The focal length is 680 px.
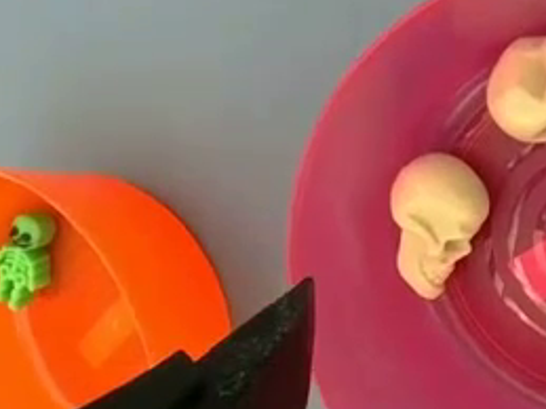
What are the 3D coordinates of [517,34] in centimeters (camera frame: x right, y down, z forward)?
(5.2, -3.6, 14.0)

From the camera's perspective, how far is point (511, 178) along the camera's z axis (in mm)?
158

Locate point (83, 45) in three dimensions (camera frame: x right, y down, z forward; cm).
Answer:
(-6.0, -5.1, 22.7)

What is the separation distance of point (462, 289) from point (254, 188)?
6.8cm

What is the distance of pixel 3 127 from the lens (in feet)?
0.837

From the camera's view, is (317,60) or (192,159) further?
(192,159)

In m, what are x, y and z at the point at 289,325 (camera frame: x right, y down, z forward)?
(0.002, 0.015, 0.085)

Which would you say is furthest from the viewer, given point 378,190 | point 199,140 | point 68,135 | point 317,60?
point 68,135

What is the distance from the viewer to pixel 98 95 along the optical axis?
22.8 cm

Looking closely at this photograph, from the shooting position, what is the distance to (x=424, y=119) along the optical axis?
155 mm

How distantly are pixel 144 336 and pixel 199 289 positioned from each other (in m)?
0.030

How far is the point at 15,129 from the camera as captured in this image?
9.92 inches

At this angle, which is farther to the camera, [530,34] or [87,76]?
[87,76]

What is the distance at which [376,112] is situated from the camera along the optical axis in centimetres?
14.2

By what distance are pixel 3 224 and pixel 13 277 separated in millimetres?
18

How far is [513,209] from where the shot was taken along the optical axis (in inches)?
6.29

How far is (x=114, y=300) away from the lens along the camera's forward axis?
0.783ft

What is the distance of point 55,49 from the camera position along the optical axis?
0.766 ft

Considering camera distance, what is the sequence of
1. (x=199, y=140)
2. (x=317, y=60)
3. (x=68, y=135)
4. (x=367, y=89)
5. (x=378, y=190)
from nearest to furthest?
(x=367, y=89)
(x=378, y=190)
(x=317, y=60)
(x=199, y=140)
(x=68, y=135)

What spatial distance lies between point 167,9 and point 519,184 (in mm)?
115

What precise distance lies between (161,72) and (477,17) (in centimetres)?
11.2

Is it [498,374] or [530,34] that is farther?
[498,374]

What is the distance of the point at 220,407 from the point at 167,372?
1.0cm
